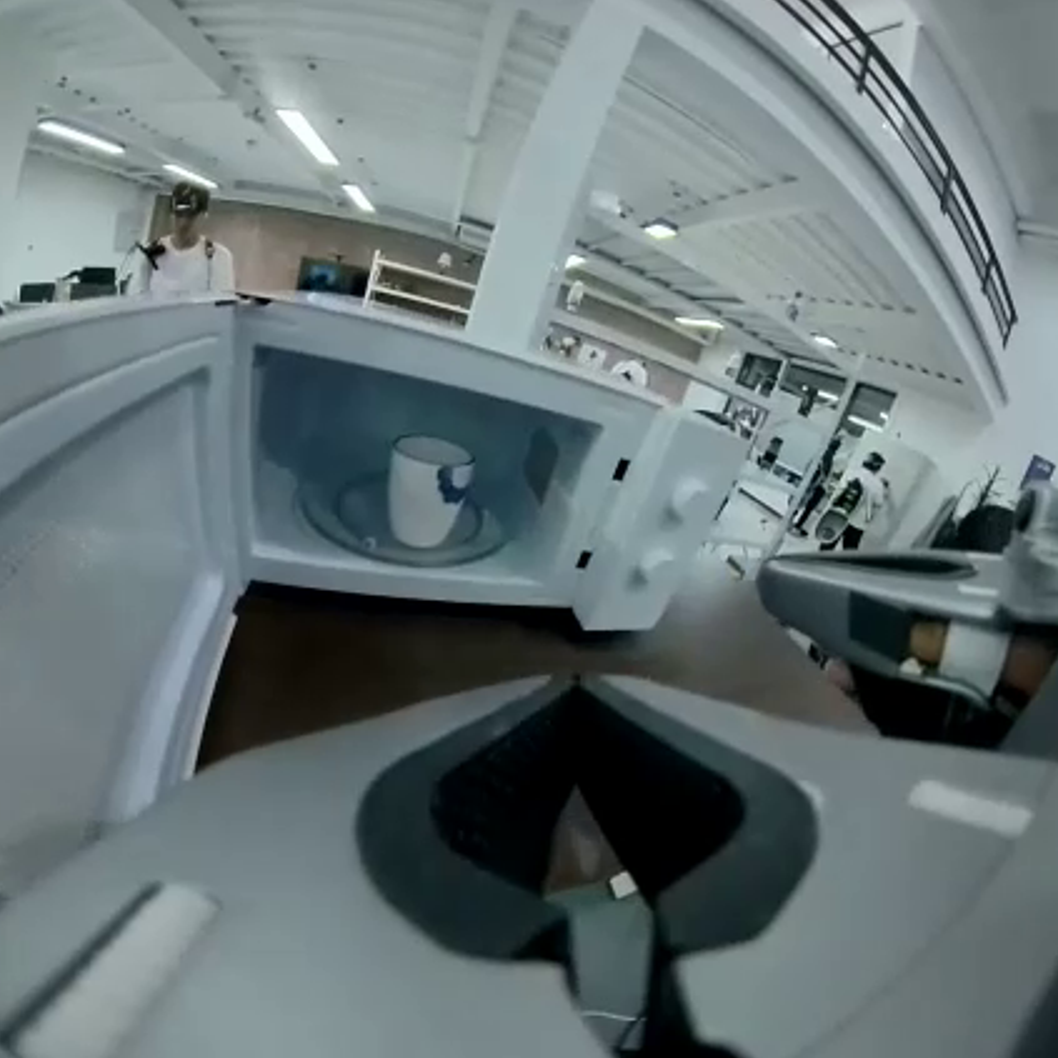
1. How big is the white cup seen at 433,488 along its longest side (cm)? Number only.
10.5
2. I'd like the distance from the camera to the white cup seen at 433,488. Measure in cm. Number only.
31.3
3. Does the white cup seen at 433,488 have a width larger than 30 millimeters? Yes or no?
yes
